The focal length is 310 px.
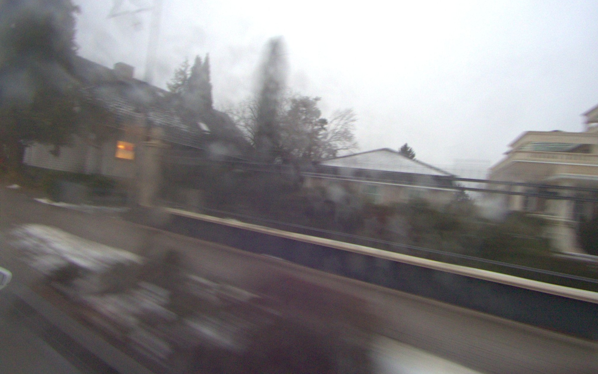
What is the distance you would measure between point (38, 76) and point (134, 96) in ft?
26.0

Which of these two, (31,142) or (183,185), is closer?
(183,185)

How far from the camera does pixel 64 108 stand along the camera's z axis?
36.7 ft

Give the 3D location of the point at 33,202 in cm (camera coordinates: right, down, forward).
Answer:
(-881, 23, 1014)

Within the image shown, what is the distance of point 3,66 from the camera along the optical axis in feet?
39.8

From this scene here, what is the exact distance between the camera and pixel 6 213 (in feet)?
25.2

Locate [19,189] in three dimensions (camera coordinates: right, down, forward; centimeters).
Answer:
(-1222, -25, 1339)

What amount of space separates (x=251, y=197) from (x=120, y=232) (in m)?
3.10

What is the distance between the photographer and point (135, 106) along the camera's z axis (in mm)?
19701

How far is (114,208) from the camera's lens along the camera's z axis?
38.5ft

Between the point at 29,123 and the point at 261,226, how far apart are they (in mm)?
12218

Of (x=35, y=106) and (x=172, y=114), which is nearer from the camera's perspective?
(x=35, y=106)

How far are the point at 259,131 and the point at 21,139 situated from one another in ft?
47.4

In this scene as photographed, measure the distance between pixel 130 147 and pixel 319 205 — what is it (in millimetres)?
19095

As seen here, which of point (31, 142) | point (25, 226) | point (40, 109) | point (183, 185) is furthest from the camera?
point (31, 142)

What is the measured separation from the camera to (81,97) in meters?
16.7

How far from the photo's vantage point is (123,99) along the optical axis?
64.2 ft

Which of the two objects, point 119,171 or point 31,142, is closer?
point 31,142

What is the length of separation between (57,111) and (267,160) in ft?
35.2

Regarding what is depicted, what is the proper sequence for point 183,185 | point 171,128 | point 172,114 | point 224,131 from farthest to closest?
point 224,131
point 172,114
point 171,128
point 183,185

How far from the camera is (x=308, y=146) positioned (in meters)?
20.1

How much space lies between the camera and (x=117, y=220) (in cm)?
844

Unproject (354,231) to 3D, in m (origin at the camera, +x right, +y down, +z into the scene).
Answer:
(1.34, 0.85, 7.55)
